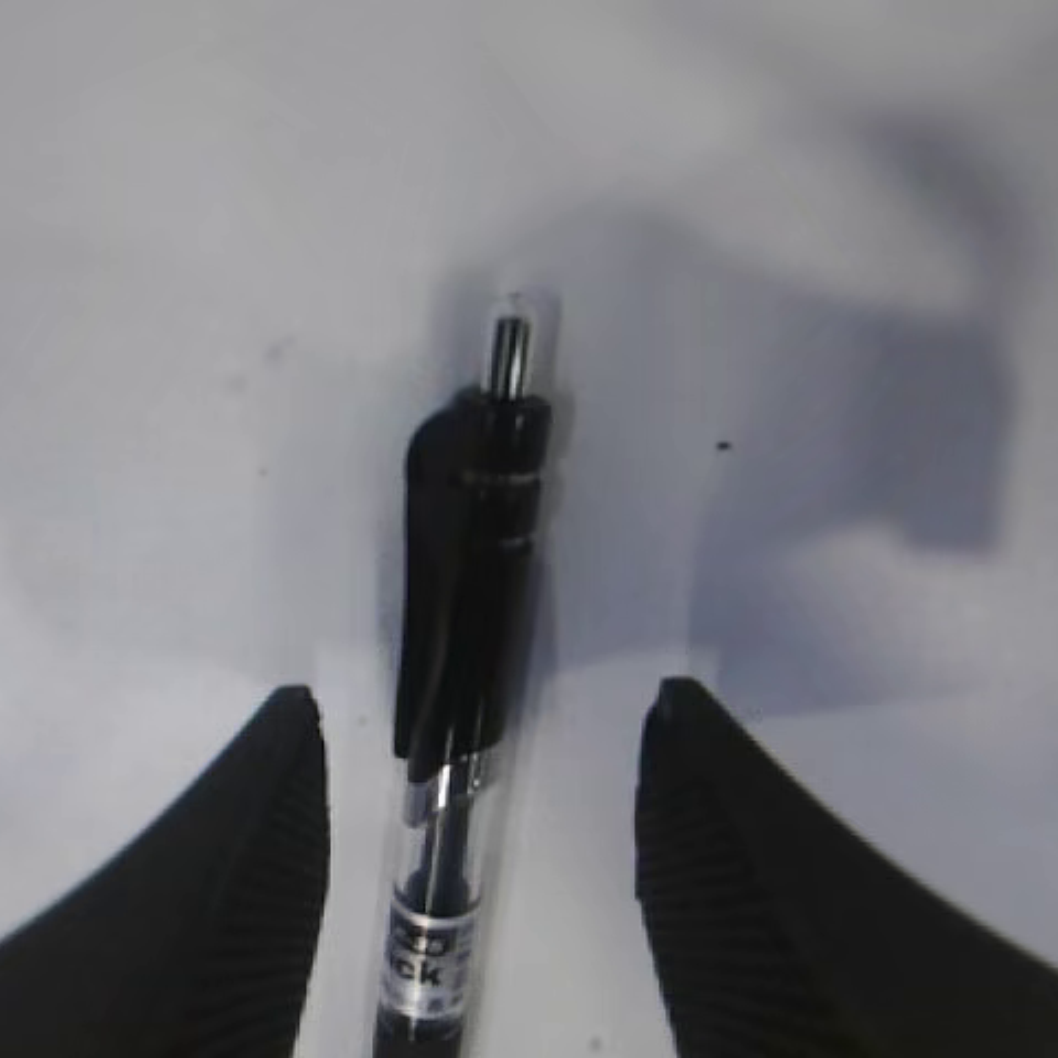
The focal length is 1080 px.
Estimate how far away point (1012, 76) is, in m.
0.11
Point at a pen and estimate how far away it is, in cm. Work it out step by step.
Pixel: (477, 452)
Opposite edges: (400, 670), (509, 685)
Apparent span = sqrt((509 - 400)**2 + (685 - 670)**2) = 110 px
True span ~ 1.3 cm
Depth = focal length * true span / apparent span = 1080 * 1.3 / 110 = 12.8 cm
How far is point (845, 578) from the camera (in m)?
0.13
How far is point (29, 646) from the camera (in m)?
0.14
